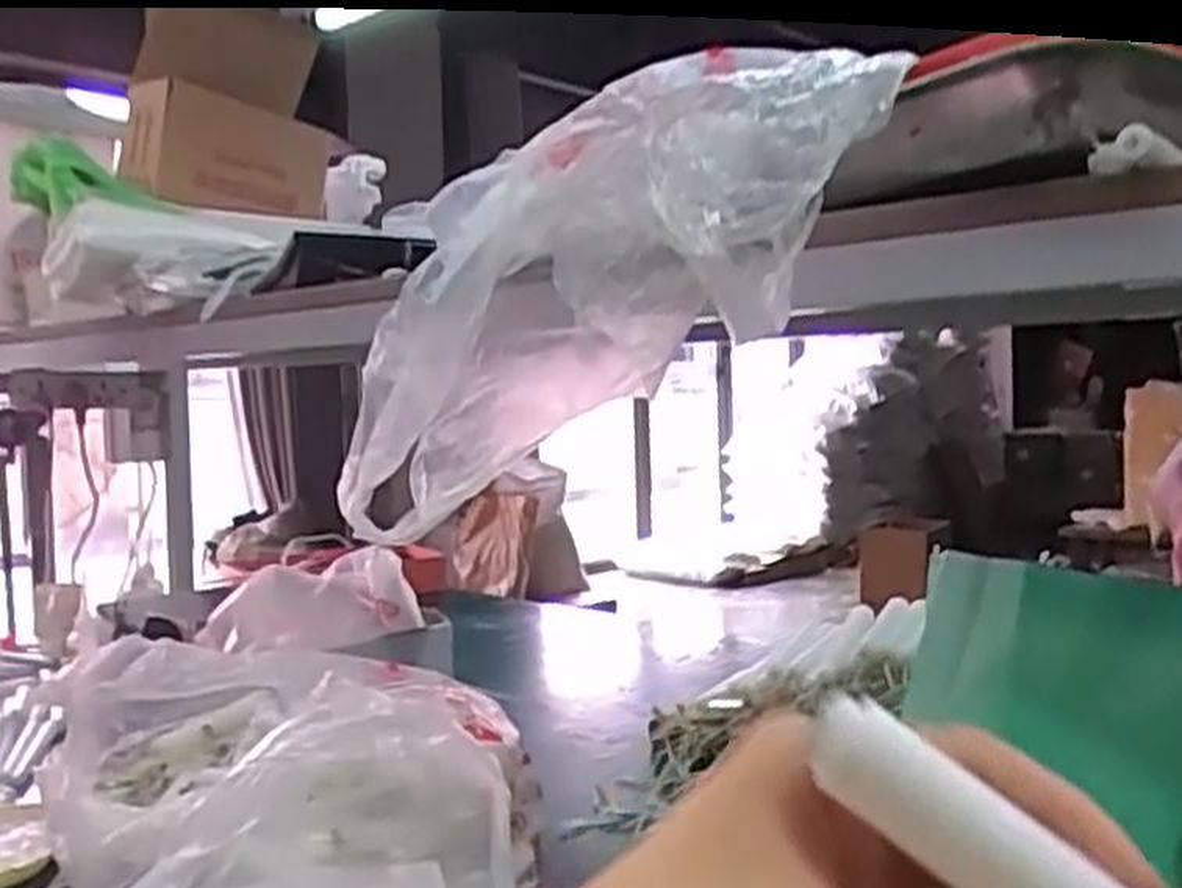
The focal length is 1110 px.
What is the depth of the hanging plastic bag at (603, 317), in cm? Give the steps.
Edges: (362, 381), (914, 59)
Physical size ≈ 33.8 cm
Size in pixels = √((914 - 362)² + (381 - 59)²) = 639 px
Depth = focal length · physical size / size in pixels = 1110 · 33.8 / 639 = 58.7 cm
